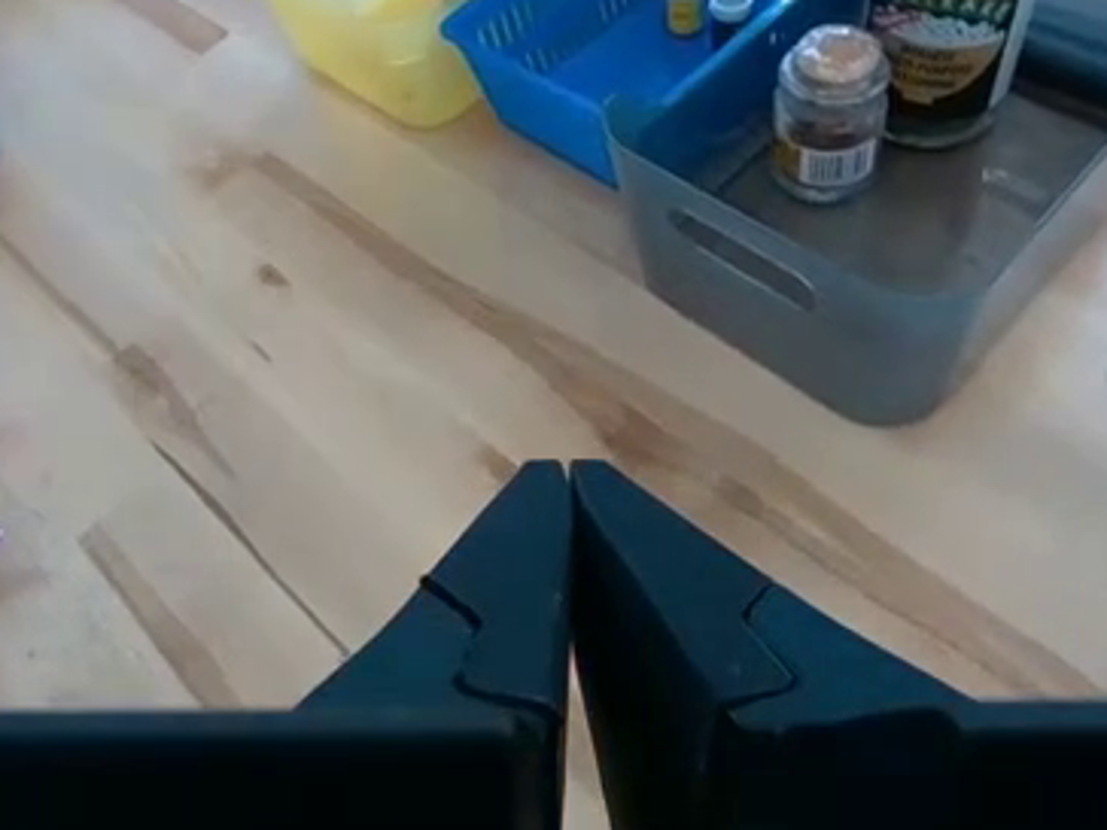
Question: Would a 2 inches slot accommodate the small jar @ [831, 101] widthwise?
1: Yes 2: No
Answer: 1: Yes

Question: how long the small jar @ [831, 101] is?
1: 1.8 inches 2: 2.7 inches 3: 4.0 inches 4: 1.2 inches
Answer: 2: 2.7 inches

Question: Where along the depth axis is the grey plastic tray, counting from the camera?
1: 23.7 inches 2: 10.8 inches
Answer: 2: 10.8 inches

